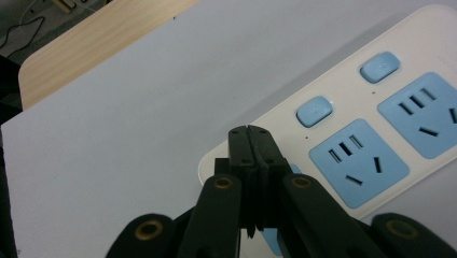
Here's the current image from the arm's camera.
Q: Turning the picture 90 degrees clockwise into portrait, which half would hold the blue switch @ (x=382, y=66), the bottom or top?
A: bottom
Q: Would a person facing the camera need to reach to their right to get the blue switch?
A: no
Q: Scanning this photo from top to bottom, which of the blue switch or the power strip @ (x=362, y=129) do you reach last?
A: the power strip
